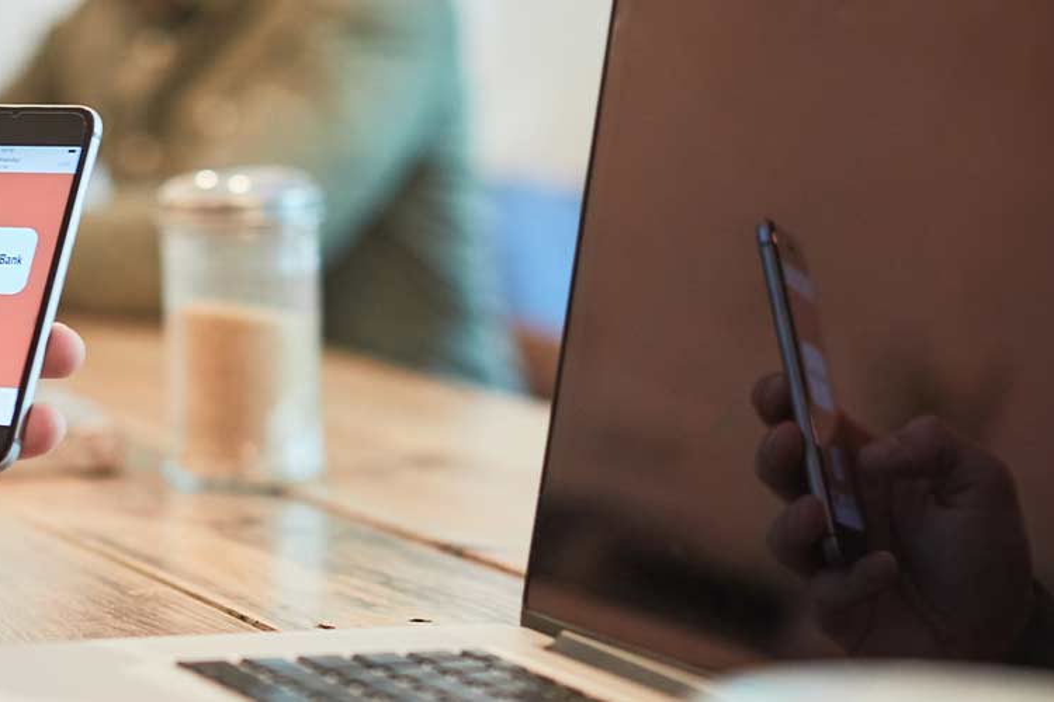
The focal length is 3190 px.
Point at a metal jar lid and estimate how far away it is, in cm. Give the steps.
Pixel: (241, 198)
Opposite edges: (158, 198), (318, 197)
Size in pixels = √((318 - 158)² + (198 - 197)²) = 160 px
Actual size ≈ 7.0 cm
Distance from the camera = focal length × actual size / size in pixels = 3190 × 7.0 / 160 = 139.6 cm
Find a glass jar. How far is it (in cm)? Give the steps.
Pixel: (241, 326)
Opposite edges: (241, 170), (245, 489)
Size in pixels = √((245 - 241)² + (489 - 170)²) = 319 px
Actual size ≈ 14.0 cm
Distance from the camera = focal length × actual size / size in pixels = 3190 × 14.0 / 319 = 140.0 cm
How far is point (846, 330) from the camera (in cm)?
93.4
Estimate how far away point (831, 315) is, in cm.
94.1
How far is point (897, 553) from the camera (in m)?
0.915
